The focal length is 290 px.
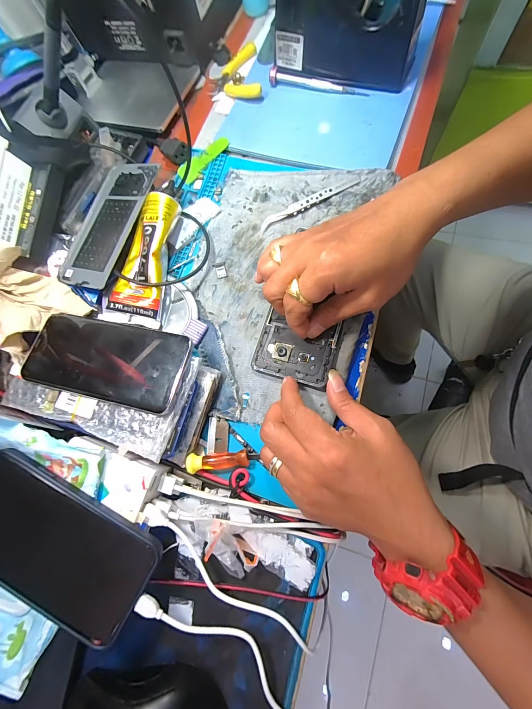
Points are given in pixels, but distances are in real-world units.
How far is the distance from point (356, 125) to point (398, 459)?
367 millimetres

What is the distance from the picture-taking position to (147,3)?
0.34 meters

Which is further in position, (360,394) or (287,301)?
(360,394)

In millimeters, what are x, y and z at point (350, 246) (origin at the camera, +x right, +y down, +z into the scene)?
(61, -78, 208)

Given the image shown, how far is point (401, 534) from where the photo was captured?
0.20 metres

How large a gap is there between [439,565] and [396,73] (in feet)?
1.61

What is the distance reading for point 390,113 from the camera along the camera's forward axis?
0.34 metres

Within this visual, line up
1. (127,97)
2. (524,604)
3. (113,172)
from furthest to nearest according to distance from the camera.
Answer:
(127,97), (113,172), (524,604)

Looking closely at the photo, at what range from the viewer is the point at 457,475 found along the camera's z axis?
40.1 cm

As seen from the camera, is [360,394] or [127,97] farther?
[127,97]

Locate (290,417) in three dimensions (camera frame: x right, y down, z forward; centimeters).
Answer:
(1.9, 4.9, 22.2)

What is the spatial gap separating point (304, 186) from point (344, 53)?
16.4cm

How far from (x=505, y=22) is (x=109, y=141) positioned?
1190 mm

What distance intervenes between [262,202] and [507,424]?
41.6 centimetres

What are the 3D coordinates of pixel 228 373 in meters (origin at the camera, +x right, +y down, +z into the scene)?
(-0.037, 0.018, 0.281)

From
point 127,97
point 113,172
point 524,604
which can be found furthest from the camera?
point 127,97

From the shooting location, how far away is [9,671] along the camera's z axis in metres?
0.21

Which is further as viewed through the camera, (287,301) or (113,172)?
(113,172)

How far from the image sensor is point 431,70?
0.36 metres

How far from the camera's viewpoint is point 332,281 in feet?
0.70

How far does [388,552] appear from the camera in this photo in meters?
0.22

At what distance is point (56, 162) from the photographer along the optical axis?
302 mm

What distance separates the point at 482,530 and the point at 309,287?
43.5 centimetres
